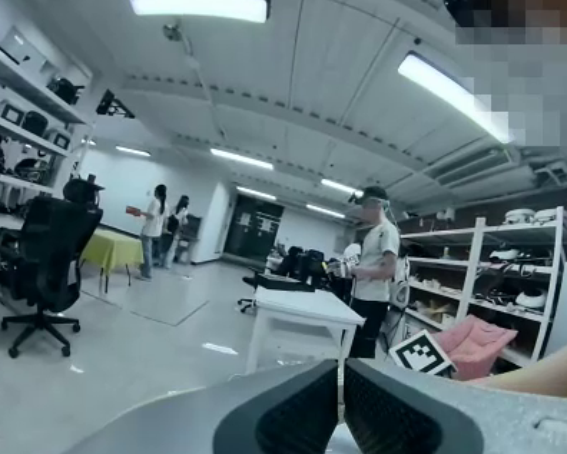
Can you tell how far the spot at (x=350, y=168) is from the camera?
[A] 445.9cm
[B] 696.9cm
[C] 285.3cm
A
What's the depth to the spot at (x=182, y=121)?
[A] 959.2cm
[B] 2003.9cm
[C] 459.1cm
C
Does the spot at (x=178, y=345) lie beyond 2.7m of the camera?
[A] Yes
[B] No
B
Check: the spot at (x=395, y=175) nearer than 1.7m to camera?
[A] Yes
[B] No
B
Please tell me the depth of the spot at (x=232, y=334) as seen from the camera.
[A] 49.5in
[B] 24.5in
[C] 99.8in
C
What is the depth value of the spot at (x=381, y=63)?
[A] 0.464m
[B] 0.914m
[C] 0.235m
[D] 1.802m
D
